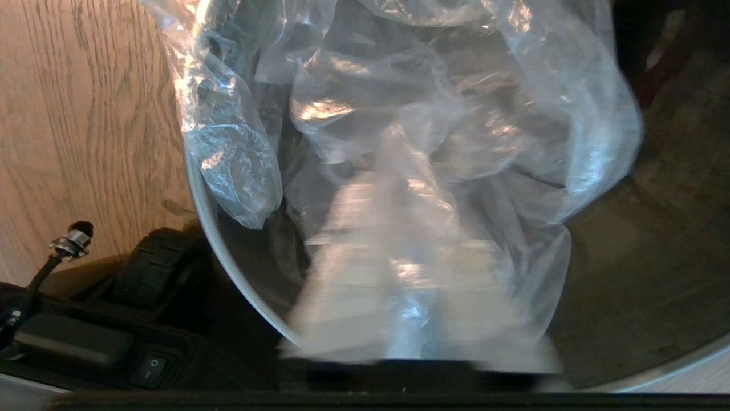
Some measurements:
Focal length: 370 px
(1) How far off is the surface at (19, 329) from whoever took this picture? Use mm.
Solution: 333 millimetres.
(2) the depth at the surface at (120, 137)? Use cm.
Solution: 46.8 centimetres.
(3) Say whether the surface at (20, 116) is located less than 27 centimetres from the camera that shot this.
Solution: No.
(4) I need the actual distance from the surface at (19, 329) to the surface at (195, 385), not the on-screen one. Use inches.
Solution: 6.6 inches.
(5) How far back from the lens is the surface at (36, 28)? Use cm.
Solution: 41.1 centimetres.
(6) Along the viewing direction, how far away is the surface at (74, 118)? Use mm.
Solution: 463 millimetres.
